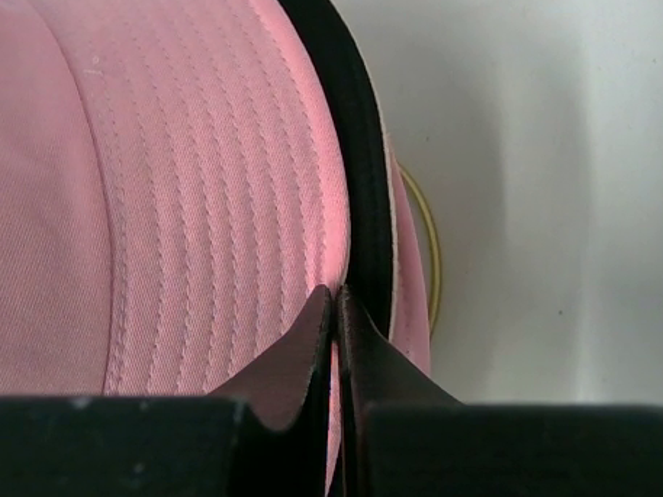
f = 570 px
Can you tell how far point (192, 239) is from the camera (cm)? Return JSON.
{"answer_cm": 15.6}
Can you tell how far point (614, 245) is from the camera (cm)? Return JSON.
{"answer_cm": 20.0}
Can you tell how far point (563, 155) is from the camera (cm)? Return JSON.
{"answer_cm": 21.8}
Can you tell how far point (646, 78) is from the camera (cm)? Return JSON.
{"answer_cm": 19.7}
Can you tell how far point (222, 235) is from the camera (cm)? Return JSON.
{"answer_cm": 15.4}
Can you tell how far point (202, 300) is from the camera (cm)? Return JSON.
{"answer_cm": 15.3}
